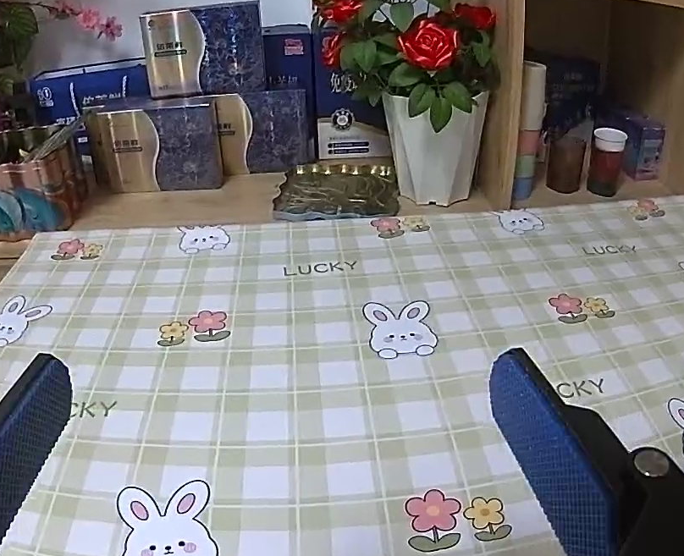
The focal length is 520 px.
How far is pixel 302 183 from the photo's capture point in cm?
94.5

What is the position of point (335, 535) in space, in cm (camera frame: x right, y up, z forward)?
(0.0, -19.2, 35.4)

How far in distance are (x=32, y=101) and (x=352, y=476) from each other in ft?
3.175

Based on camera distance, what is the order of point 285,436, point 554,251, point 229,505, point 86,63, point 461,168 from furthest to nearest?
1. point 86,63
2. point 461,168
3. point 554,251
4. point 285,436
5. point 229,505

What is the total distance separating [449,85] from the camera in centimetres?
67.7

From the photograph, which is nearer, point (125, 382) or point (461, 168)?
point (125, 382)

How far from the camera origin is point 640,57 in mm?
918

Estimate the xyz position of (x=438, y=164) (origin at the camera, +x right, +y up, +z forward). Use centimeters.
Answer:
(15.5, 17.6, 80.6)

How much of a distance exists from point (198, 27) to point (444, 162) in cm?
47.7

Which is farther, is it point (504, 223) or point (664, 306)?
point (504, 223)

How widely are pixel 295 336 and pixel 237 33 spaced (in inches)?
22.32

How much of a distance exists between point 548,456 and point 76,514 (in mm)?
386

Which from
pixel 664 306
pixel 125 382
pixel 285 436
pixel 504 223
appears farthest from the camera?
pixel 504 223

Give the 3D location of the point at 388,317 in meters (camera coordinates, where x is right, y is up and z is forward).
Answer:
(0.052, -0.044, 0.573)

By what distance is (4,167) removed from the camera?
27.56 inches

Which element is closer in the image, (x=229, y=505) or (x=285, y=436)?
(x=229, y=505)

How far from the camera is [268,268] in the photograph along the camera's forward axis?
0.657m

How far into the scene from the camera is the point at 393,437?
1.427 ft

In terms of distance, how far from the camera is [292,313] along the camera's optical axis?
1.902 ft

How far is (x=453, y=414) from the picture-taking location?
45.6 cm

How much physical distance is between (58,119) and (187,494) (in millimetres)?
866

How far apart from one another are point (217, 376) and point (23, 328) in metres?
0.257

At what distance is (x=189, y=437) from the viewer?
42.9 centimetres
